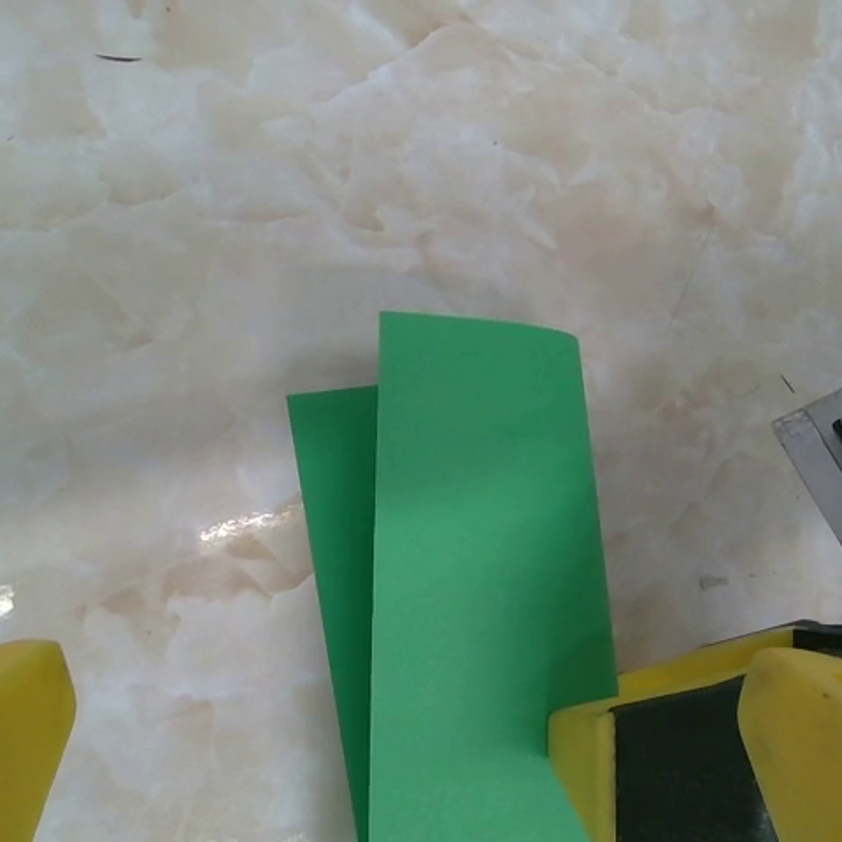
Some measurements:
lateral gap from the gripper to the green paper near (x=334, y=421)	left by 0.9 inches
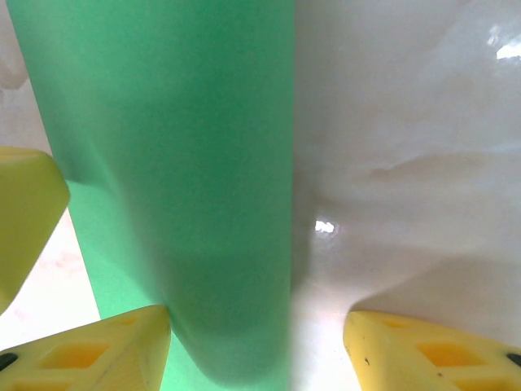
lateral gap from the gripper to the green paper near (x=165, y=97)	left by 0.8 inches
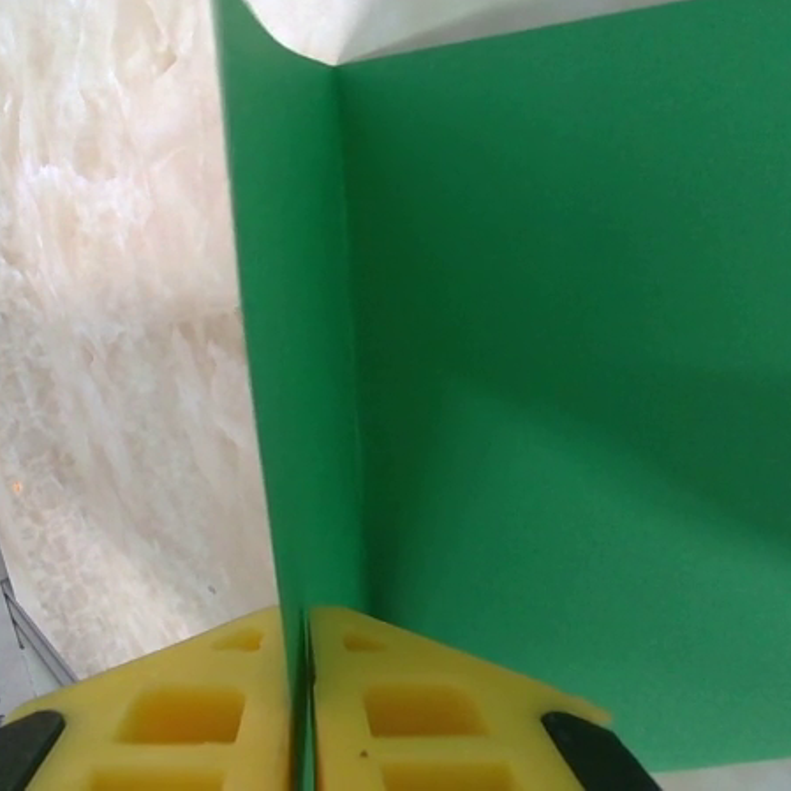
lateral gap from the gripper to the green paper near (x=554, y=261)	right by 1.5 inches
